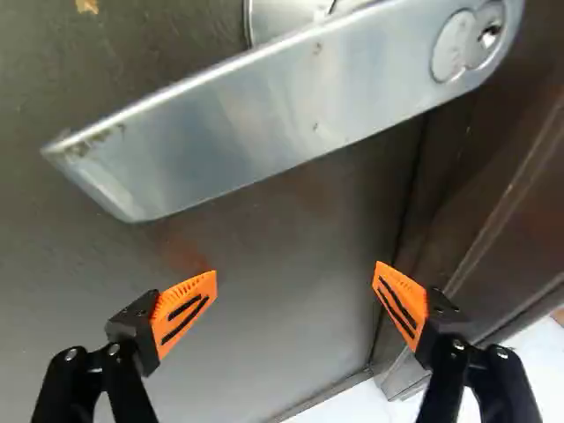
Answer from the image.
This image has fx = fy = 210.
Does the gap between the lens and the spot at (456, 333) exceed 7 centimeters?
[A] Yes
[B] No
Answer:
A
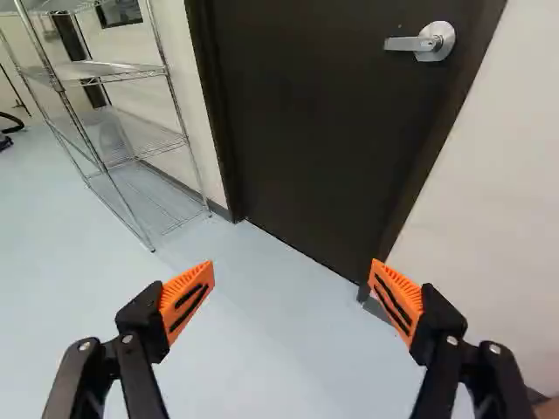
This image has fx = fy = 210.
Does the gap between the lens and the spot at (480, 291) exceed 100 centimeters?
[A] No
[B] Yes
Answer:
A
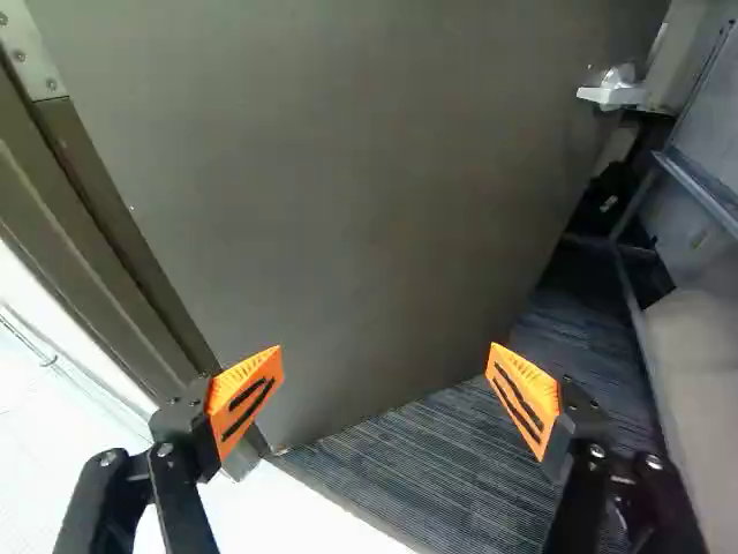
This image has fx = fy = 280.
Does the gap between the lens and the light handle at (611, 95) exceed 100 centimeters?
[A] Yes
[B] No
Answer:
B
